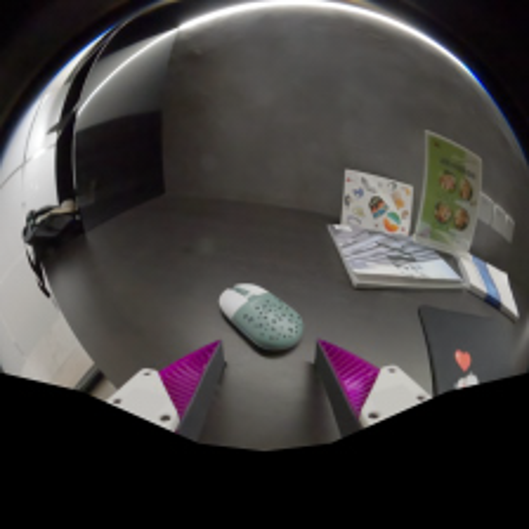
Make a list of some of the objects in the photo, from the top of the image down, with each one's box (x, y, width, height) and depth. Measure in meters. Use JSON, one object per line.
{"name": "white illustrated card", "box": [340, 170, 73, 64], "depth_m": 0.467}
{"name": "white book", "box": [328, 224, 137, 64], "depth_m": 0.347}
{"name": "green and white computer mouse", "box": [220, 283, 82, 69], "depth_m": 0.216}

